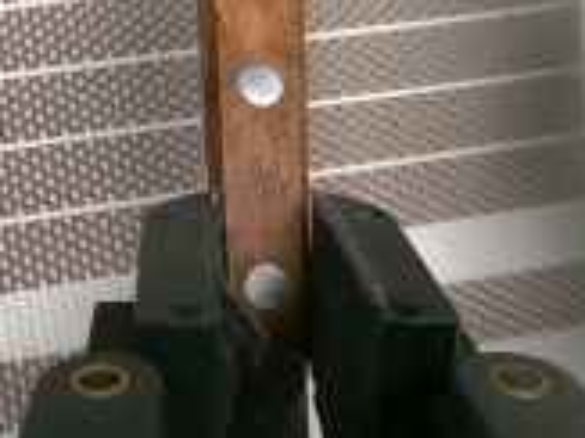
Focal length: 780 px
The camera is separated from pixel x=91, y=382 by 6.8cm.
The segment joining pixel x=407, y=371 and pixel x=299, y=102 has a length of 4.1cm.
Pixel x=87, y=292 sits 12.9cm from the camera.
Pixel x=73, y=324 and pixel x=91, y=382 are 6.3cm apart.
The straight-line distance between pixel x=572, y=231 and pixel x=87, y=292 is 8.9cm.
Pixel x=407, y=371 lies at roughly 7.6cm from the camera.
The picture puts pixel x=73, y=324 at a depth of 12.8cm.
